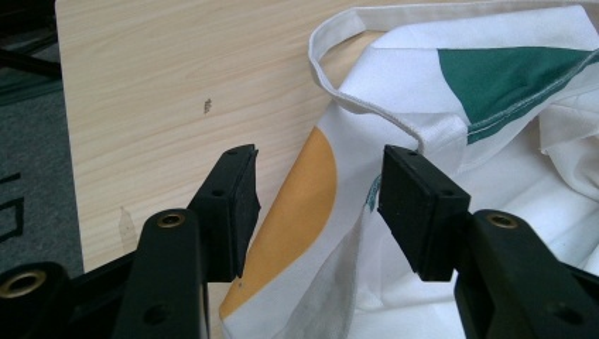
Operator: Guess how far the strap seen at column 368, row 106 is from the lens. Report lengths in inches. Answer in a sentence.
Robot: The strap seen at column 368, row 106 sits about 5.6 inches away.
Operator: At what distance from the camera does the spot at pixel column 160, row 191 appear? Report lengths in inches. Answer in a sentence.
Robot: It's about 8.8 inches away.
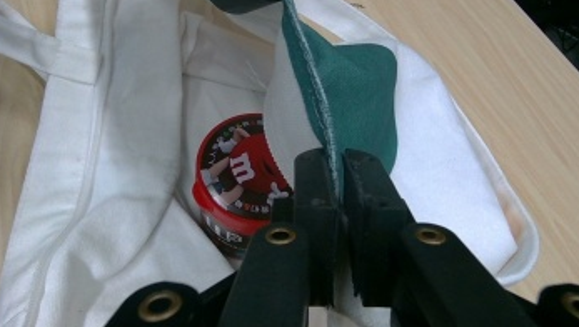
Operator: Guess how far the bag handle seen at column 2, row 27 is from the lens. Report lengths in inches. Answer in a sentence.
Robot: The bag handle seen at column 2, row 27 sits about 9.6 inches away.
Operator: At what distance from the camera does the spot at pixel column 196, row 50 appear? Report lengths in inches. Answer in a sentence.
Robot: It's about 11.2 inches away.
